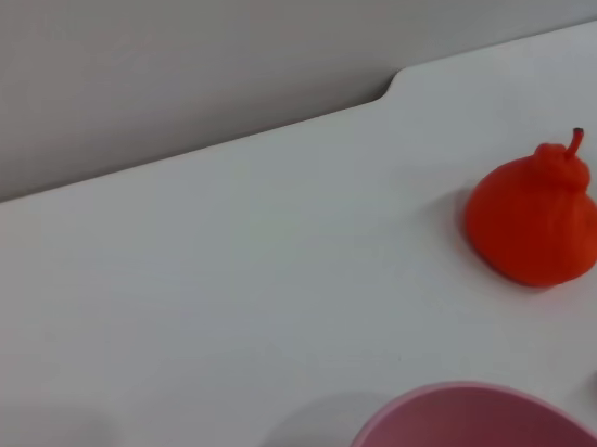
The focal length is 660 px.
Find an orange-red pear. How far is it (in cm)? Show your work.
Pixel: (534, 218)
Edges: (513, 160), (569, 280)
Span in the image = sqrt((569 - 513)^2 + (280 - 160)^2) = 132 px
True span ≈ 8.2 cm
Distance = focal length * true span / span in the image = 660 * 8.2 / 132 = 41.0 cm
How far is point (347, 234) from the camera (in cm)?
40.8
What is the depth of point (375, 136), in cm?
47.9
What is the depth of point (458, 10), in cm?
52.3
